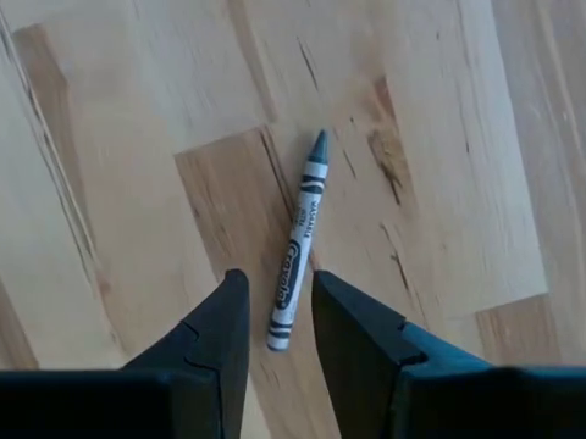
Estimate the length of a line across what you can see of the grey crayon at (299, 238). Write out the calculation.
Actual span ≈ 9.2 cm
Edges: (275, 351), (324, 131)
Apparent span = √((324 − 275)² + (351 − 131)²) = 225 px
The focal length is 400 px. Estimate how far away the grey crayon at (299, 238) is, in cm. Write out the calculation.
Distance from the camera = focal length × actual span ÷ apparent span = 400 × 9.2 ÷ 225 = 16.4 cm
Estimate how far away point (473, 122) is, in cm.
15.4
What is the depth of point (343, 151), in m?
0.16
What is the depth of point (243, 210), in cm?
16.2
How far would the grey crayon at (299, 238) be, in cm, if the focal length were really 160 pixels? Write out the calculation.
Distance from the camera = focal length × actual span ÷ apparent span = 160 × 9.2 ÷ 225 = 6.5 cm
